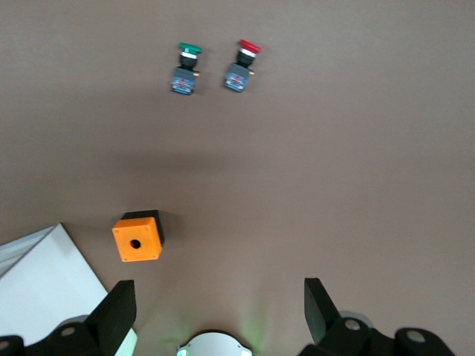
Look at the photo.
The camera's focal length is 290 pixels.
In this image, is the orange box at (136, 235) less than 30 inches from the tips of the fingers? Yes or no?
yes
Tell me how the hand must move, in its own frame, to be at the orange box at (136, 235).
left by 7.2 inches, then down by 3.6 inches, then forward by 14.8 inches
